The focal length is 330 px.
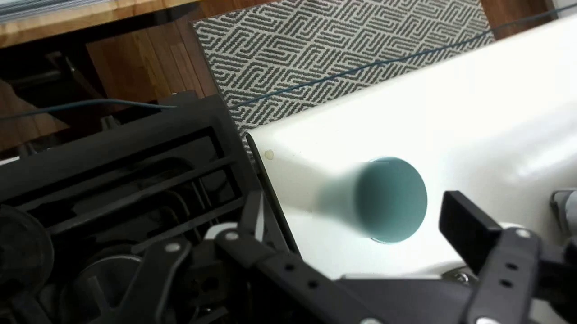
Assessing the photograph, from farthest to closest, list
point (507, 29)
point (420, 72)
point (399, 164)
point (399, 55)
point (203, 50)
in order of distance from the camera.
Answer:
point (507, 29) → point (399, 55) → point (203, 50) → point (420, 72) → point (399, 164)

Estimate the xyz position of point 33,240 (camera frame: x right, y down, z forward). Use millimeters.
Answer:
(-244, 71, 313)

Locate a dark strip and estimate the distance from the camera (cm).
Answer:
(270, 189), 44.2 cm

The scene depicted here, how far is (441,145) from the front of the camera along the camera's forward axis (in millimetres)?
528

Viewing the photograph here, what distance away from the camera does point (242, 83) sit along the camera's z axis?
142.5 cm

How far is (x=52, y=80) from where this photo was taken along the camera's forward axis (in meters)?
0.609

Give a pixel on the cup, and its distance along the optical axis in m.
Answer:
(392,202), 0.389 m

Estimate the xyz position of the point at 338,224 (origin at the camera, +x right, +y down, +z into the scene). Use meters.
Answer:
(0.066, 0.084, 0.459)

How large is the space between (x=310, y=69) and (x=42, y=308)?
1.373 m

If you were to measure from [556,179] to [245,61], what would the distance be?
1.180 metres

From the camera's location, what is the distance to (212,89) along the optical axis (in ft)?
4.534

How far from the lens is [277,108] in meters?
1.455

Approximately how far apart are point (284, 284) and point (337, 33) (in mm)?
1646

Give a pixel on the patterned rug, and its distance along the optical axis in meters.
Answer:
[315,58], 1.532 meters

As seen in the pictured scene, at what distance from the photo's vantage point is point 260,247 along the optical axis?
0.106 meters

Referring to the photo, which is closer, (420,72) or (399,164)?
(399,164)

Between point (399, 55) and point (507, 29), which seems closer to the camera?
point (399, 55)

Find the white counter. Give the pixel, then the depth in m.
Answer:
(478, 108), 0.555 m

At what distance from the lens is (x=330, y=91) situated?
153.5cm

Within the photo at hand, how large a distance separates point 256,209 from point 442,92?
498mm

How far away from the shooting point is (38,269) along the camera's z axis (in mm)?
313
